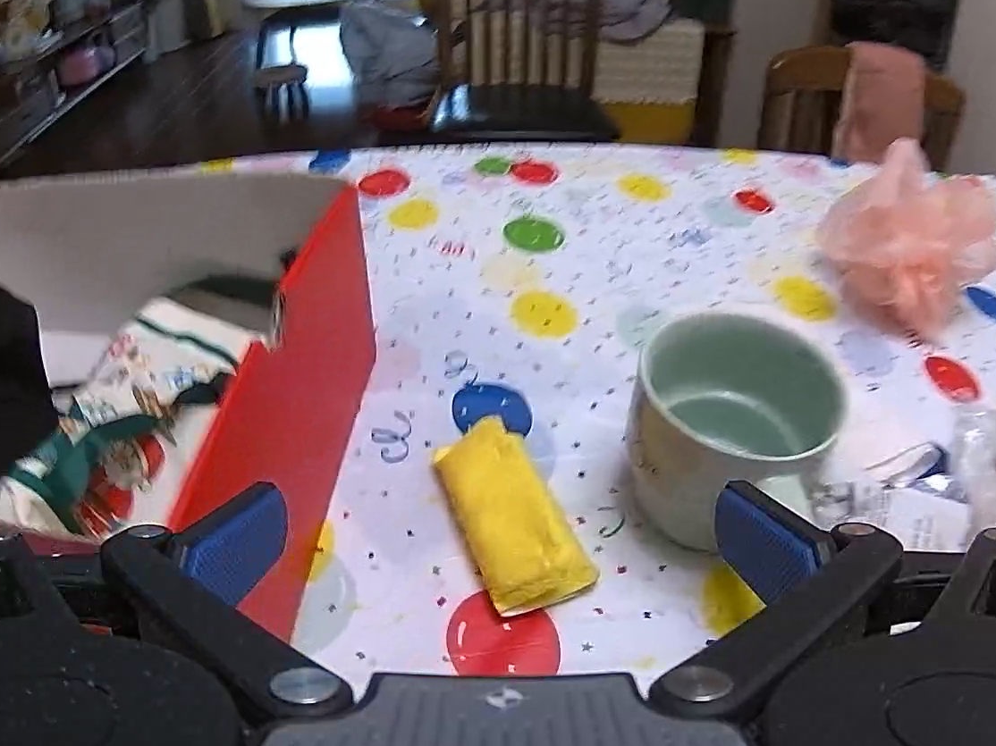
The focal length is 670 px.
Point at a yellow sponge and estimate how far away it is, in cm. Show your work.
Location: (514, 520)
Edges: (464, 544), (552, 494)
Size in the image = √((552 − 464)² + (544 − 494)²) = 101 px
Physical size ≈ 4.2 cm
Distance = focal length × physical size ÷ size in the image = 670 × 4.2 ÷ 101 = 27.9 cm
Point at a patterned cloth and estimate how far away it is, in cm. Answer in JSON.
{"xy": [130, 413], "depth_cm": 23.8}
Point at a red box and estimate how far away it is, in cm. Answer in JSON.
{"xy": [295, 359], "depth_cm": 24.3}
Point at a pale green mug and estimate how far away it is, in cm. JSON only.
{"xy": [733, 413], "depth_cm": 29.2}
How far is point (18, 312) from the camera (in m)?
0.278
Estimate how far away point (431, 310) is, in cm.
40.2
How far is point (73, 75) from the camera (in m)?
2.805
